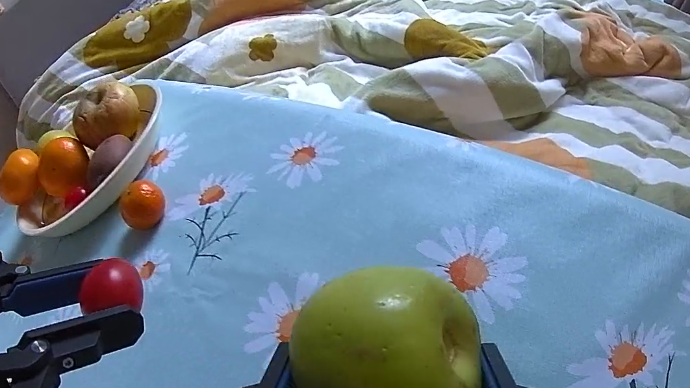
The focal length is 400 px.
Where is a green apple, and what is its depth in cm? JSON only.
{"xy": [384, 344], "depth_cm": 8.6}
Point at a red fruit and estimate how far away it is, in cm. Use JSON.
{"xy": [114, 282], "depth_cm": 13.8}
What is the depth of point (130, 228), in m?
0.276
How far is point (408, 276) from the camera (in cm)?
10.0
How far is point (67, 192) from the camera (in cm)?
28.8
